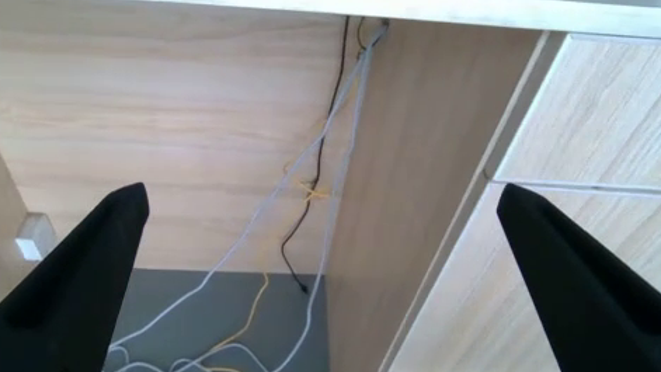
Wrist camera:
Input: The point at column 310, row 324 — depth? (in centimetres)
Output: 114.5 centimetres
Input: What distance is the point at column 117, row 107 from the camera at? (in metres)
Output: 0.879 metres
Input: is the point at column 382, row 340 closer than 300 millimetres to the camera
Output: no
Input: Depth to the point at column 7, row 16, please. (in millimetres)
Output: 753 millimetres
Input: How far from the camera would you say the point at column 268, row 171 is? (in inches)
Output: 39.6 inches
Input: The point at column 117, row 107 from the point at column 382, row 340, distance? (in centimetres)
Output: 64.7 centimetres
